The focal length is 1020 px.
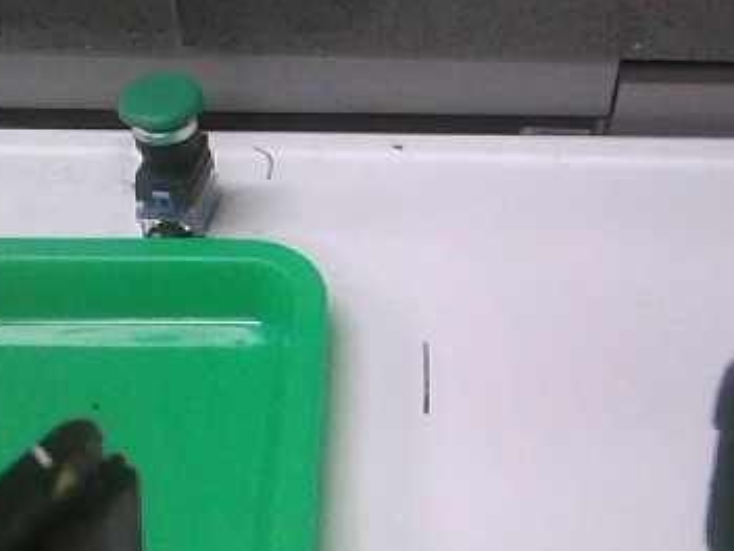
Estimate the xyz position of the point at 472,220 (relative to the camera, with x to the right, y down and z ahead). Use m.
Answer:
(0.053, -0.028, 0.514)

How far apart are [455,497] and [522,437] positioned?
4.0 centimetres

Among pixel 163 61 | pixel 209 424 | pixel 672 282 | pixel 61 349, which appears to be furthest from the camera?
pixel 163 61

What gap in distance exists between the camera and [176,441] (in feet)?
1.382

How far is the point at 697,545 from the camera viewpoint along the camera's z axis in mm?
391

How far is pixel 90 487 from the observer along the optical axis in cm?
10.5

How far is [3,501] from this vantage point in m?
0.095

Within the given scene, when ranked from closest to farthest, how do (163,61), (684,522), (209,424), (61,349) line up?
(684,522) < (209,424) < (61,349) < (163,61)

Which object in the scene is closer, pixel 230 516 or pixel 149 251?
pixel 230 516

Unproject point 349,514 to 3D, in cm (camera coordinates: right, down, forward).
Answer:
(-0.7, 9.1, 40.0)

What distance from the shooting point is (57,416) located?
1.413 ft

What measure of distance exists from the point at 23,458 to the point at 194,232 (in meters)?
0.399

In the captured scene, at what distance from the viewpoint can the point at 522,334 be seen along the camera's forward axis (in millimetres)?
462

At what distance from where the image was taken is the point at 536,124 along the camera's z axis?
0.569 metres

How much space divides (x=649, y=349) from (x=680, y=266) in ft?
0.189

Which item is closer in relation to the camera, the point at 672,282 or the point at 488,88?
the point at 672,282

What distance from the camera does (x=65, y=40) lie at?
521 millimetres

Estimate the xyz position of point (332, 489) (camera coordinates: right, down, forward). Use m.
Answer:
(-0.013, 0.083, 0.408)

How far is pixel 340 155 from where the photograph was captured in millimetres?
551

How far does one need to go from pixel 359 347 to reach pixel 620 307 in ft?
0.402

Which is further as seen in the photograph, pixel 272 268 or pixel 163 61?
pixel 163 61

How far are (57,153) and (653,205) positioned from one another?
317mm

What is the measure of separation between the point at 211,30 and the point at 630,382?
26.6 centimetres
